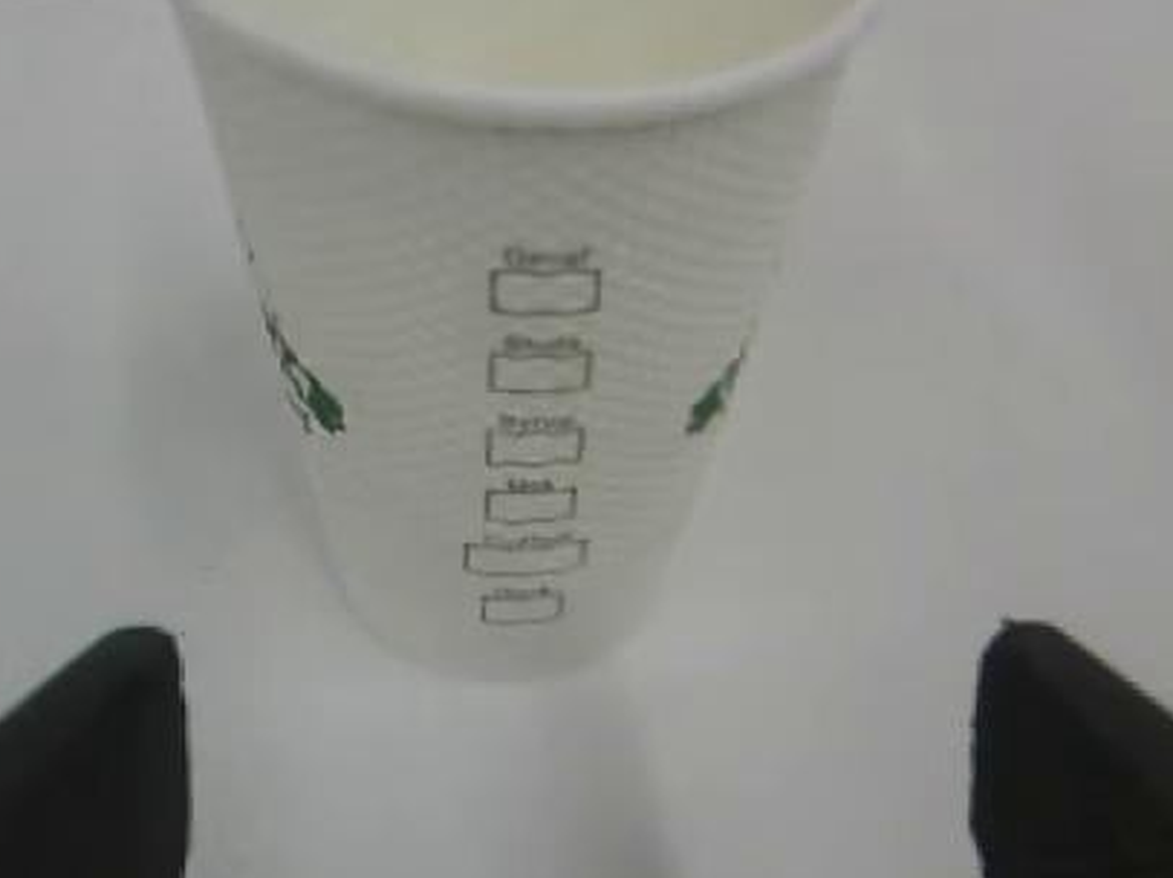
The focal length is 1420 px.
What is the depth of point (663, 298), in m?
0.162
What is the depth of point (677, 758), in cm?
21.8
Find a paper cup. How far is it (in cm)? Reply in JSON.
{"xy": [527, 7], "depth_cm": 21.6}
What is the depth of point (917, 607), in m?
0.241
